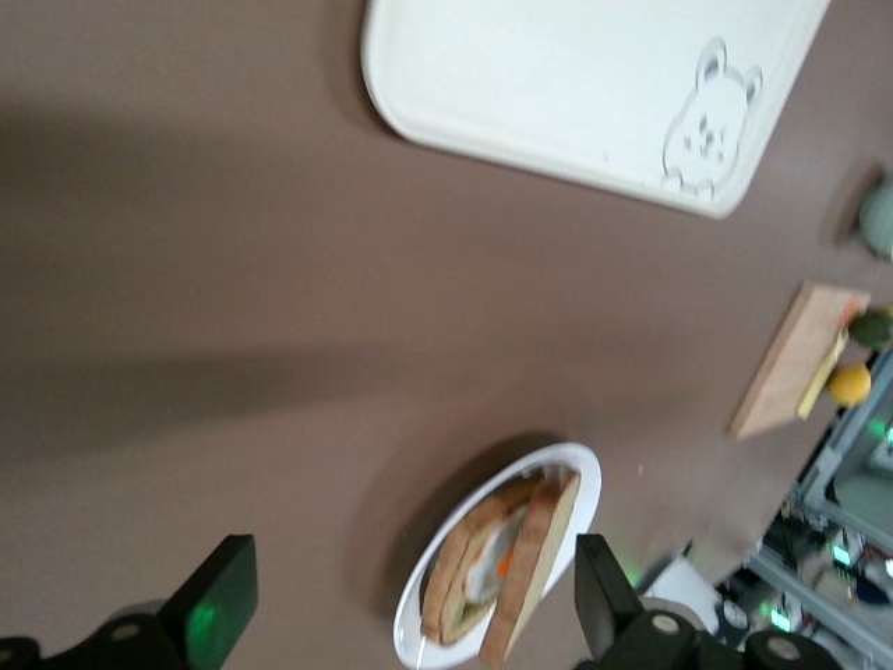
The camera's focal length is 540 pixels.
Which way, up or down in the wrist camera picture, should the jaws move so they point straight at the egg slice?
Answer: In image space, the end effector points at the egg slice after moving down.
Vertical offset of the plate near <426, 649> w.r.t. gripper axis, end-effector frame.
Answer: The up/down offset of the plate near <426, 649> from the tool axis, in the end effector's frame, is 20.5 cm down.
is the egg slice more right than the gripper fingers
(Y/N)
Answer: Y
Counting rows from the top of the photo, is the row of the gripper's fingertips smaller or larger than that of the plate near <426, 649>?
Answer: The row number is smaller for the gripper's fingertips.
